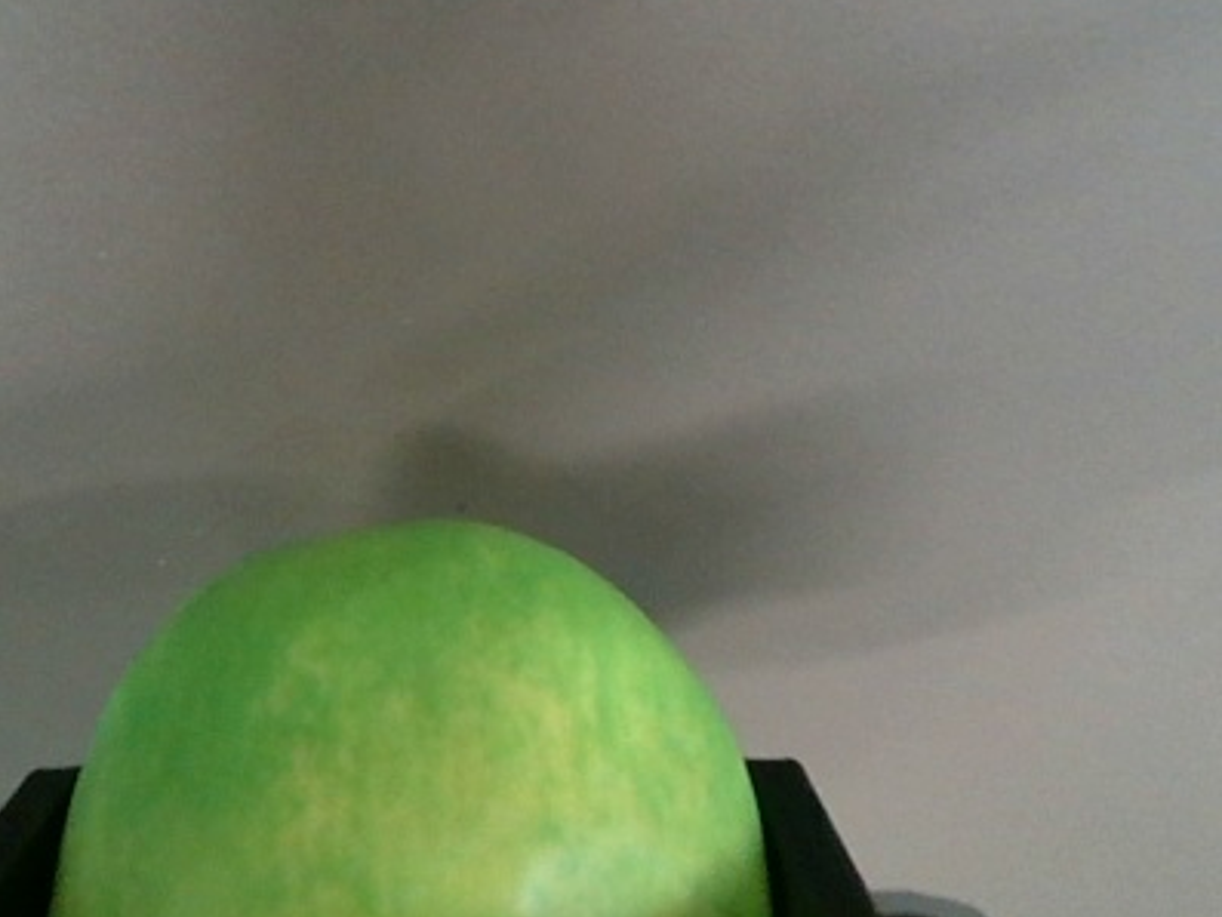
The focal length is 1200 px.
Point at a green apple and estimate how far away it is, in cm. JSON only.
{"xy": [417, 832], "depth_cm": 10.9}
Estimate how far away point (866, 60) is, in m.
0.14
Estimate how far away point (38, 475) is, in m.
0.18
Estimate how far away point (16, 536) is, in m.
0.18
